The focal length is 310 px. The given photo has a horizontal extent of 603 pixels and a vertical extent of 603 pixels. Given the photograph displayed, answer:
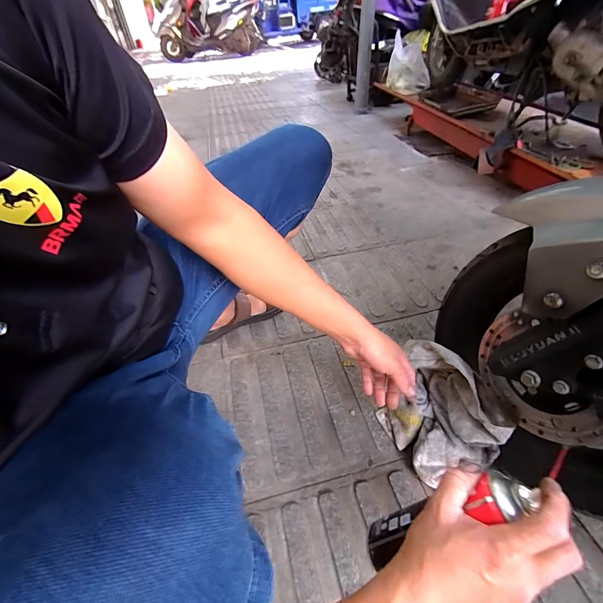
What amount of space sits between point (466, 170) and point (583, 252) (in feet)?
4.067

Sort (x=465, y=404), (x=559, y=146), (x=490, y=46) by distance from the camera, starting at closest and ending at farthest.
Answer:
(x=465, y=404) < (x=559, y=146) < (x=490, y=46)

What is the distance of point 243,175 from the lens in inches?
17.67

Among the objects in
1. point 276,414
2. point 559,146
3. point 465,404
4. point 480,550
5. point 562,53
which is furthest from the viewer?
point 559,146

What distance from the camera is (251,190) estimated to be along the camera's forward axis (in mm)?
441

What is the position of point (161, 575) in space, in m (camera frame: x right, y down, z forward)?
(-0.053, 0.104, 0.119)

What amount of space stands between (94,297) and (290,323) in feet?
1.816

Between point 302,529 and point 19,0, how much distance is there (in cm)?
59.8

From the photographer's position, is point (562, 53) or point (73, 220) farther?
point (562, 53)

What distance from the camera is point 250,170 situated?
17.83 inches

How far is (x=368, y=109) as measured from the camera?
2121mm

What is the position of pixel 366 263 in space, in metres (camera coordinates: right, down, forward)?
(0.190, -0.112, 0.927)

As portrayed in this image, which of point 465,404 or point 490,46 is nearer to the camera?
point 465,404

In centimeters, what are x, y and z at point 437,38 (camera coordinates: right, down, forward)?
(70.4, -136.6, 163.2)

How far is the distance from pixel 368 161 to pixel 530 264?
1.300 m

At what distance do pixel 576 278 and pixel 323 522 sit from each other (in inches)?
18.25

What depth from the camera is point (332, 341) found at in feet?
2.385

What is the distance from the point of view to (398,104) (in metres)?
2.144

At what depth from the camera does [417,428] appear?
1.745 feet

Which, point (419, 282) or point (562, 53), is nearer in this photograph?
point (419, 282)

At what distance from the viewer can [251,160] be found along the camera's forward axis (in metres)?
0.463

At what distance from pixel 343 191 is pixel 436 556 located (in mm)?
1233

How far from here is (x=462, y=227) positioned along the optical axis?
41.22 inches
